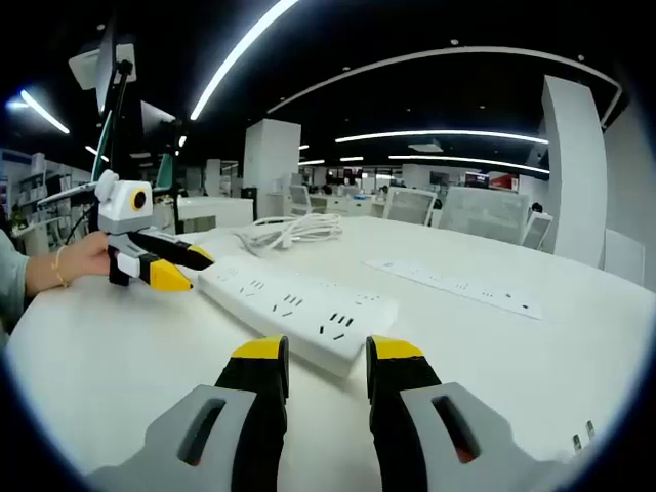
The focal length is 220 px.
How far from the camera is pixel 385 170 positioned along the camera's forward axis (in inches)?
193.43

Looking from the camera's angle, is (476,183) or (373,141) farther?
(373,141)

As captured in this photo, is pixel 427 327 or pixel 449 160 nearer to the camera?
pixel 427 327

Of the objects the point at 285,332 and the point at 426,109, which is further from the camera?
the point at 426,109

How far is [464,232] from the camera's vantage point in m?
0.865

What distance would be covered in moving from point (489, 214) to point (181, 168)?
583.8 cm

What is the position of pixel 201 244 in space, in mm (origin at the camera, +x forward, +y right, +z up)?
(421, -278, -4)

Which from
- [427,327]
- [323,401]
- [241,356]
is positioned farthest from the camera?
[427,327]

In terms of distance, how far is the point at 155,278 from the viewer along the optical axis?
0.553 ft

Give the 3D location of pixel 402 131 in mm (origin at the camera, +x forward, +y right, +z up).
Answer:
(4212, 1687, 2506)

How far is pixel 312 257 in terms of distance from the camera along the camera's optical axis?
1.234 ft

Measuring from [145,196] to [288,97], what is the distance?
4220 mm

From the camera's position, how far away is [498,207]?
28.52 inches

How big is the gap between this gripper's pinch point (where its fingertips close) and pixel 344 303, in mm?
31

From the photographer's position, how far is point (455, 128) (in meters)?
3.449

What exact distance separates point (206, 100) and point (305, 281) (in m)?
4.327

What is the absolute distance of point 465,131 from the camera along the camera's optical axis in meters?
3.330

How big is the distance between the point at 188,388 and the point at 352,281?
0.759 ft

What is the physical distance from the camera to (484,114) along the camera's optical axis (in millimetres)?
2541

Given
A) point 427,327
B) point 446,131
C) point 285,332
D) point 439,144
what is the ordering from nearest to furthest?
1. point 285,332
2. point 427,327
3. point 446,131
4. point 439,144

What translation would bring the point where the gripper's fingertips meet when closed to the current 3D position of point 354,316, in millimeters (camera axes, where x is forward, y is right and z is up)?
(16, 7, 4)

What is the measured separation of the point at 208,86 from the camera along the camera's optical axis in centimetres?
236.0

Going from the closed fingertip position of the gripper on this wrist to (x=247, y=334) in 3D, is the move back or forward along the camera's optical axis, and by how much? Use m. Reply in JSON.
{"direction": "forward", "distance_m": 0.036}

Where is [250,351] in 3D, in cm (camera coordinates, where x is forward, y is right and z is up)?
(8.8, -3.6, -5.1)

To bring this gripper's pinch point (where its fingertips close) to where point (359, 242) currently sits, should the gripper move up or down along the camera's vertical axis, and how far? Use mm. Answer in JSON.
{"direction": "up", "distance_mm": 56}

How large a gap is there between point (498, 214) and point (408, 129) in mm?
4289

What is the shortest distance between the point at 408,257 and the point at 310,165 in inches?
216.27
